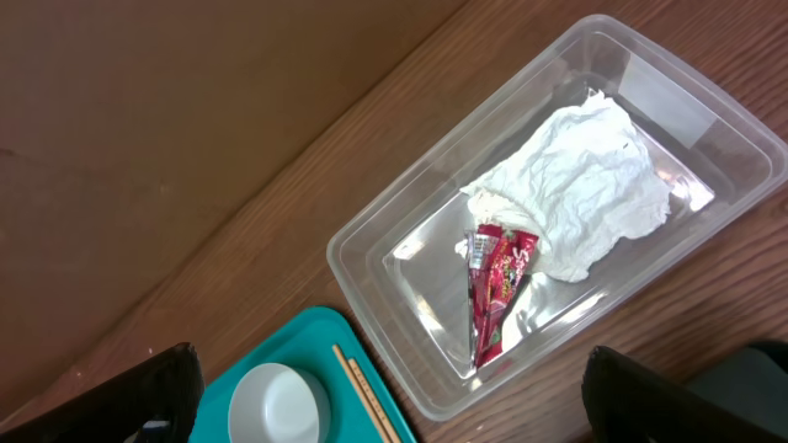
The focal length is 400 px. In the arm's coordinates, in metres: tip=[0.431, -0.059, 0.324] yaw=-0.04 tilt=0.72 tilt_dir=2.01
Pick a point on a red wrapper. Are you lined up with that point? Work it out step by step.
Red wrapper: pixel (501, 247)
Going straight down, the gripper lands at: (517, 317)
Gap right in the image ≈ -0.007 m
Gap up in the image ≈ 0.063 m
Image right, in the arm's axes = (cos(yaw), sin(yaw)) = (cos(-0.04), sin(-0.04)) = (0.999, -0.040)
Image up, in the arm's axes = (-sin(yaw), cos(yaw)) = (0.040, 0.999)
Move = gap right · image right + gap up · image up = -0.007 · (0.999, -0.040) + 0.063 · (0.040, 0.999) = (-0.004, 0.063) m
Goal = tip + move = (0.431, -0.059) + (-0.004, 0.063) = (0.427, 0.004) m
Length of the move = √((-0.004)² + 0.063²) = 0.063 m
Lined up (within 0.02 m)? 0.063 ≥ 0.02, so no
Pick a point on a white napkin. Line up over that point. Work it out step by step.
White napkin: pixel (575, 190)
Going straight down, the gripper lands at: (517, 317)
Gap right in the image ≈ 0.060 m
Gap up in the image ≈ 0.118 m
Image right, in the arm's axes = (cos(yaw), sin(yaw)) = (cos(-0.04), sin(-0.04)) = (0.999, -0.040)
Image up, in the arm's axes = (-sin(yaw), cos(yaw)) = (0.040, 0.999)
Move = gap right · image right + gap up · image up = 0.060 · (0.999, -0.040) + 0.118 · (0.040, 0.999) = (0.065, 0.115) m
Goal = tip + move = (0.431, -0.059) + (0.065, 0.115) = (0.496, 0.056) m
Length of the move = √(0.065² + 0.115²) = 0.132 m
Lined up before moving (within 0.02 m)? 0.132 ≥ 0.02, so no
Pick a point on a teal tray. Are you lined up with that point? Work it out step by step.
Teal tray: pixel (297, 348)
Going straight down, the gripper lands at: (517, 317)
Gap right in the image ≈ -0.260 m
Gap up in the image ≈ -0.045 m
Image right, in the arm's axes = (cos(yaw), sin(yaw)) = (cos(-0.04), sin(-0.04)) = (0.999, -0.040)
Image up, in the arm's axes = (-sin(yaw), cos(yaw)) = (0.040, 0.999)
Move = gap right · image right + gap up · image up = -0.260 · (0.999, -0.040) + (-0.045) · (0.040, 0.999) = (-0.262, -0.035) m
Goal = tip + move = (0.431, -0.059) + (-0.262, -0.035) = (0.169, -0.094) m
Length of the move = √((-0.262)² + (-0.035)²) = 0.264 m
Lined up (within 0.02 m)? 0.264 ≥ 0.02, so no
